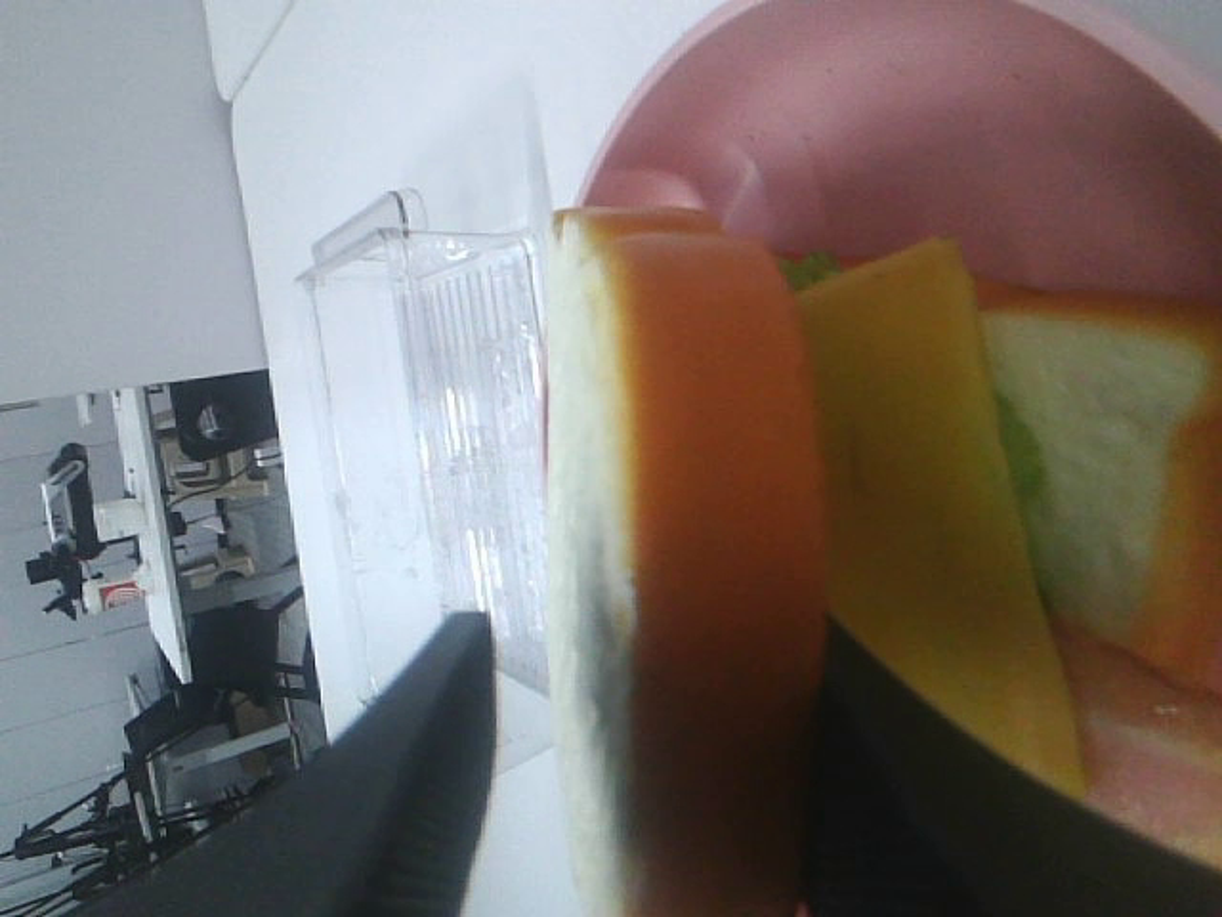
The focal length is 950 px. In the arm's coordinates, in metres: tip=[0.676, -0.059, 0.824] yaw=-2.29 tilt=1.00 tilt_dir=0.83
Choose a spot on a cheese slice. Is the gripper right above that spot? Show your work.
Cheese slice: at (930, 583)
Going straight down, the gripper lands at: (893, 564)
Offset right in the image: about 0.007 m
Offset up in the image: about 0.000 m
Image right, in the arm's axes = (cos(yaw), sin(yaw)) = (cos(-2.29), sin(-2.29)) = (-0.659, -0.752)
Image up, in the arm's axes = (-sin(yaw), cos(yaw)) = (0.752, -0.659)
Move = offset right * image right + offset up * image up = 0.007 * (-0.659, -0.752) + 0.000 * (0.752, -0.659) = (-0.005, -0.005) m
New position = tip + move = (0.676, -0.059) + (-0.005, -0.005) = (0.671, -0.064) m
Distance to move = sqrt((-0.005)^2 + (-0.005)^2) = 0.007 m
Lined up (within 0.02 m)? 0.007 < 0.02, so yes
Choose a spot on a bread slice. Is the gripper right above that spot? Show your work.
Bread slice: at (1110, 377)
Going straight down, the gripper lands at: (893, 564)
Offset right in the image: about 0.020 m
Offset up in the image: about 0.033 m
Image right, in the arm's axes = (cos(yaw), sin(yaw)) = (cos(-2.29), sin(-2.29)) = (-0.659, -0.752)
Image up, in the arm's axes = (-sin(yaw), cos(yaw)) = (0.752, -0.659)
Move = offset right * image right + offset up * image up = 0.020 * (-0.659, -0.752) + 0.033 * (0.752, -0.659) = (0.012, -0.037) m
New position = tip + move = (0.676, -0.059) + (0.012, -0.037) = (0.688, -0.096) m
Distance to move = sqrt(0.012^2 + (-0.037)^2) = 0.039 m
Lined up (within 0.02 m)? 0.039 >= 0.02, so no
